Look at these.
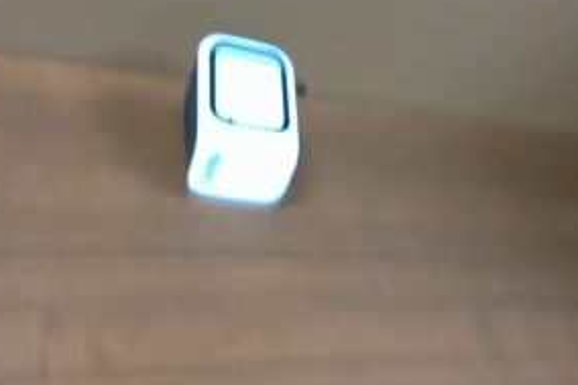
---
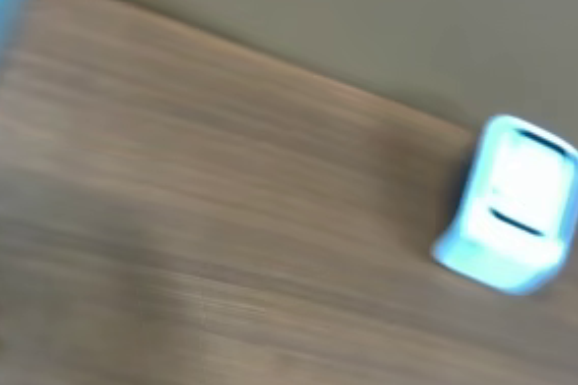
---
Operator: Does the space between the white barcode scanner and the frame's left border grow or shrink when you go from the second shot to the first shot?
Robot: Shrink
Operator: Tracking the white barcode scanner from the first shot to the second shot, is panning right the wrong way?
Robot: No
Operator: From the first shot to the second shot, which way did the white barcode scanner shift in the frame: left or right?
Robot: Right
